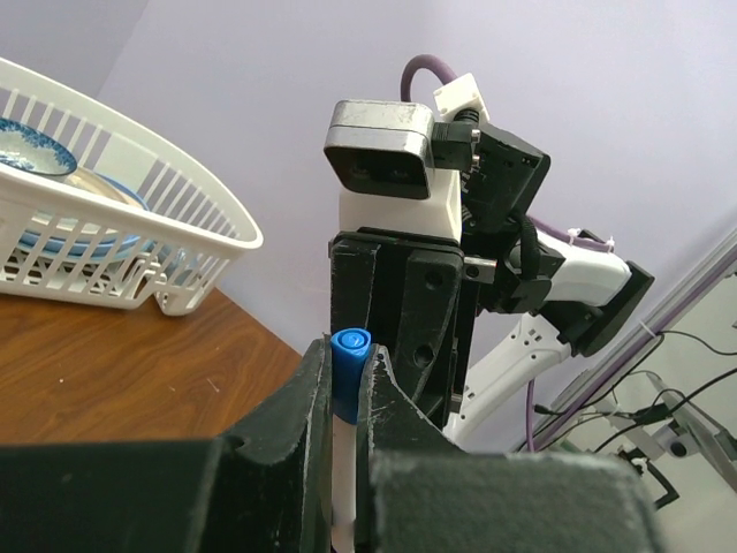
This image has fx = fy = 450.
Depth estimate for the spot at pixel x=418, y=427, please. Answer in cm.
Depth: 8.1cm.
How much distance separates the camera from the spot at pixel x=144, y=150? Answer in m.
Roughly 0.730m.
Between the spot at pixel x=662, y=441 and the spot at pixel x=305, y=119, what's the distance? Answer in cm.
Straight line: 86.2cm.
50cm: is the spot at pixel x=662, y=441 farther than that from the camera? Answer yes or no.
Yes.
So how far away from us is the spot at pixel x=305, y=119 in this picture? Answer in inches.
30.9in or so.
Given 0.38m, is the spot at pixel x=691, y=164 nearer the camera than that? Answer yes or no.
No.
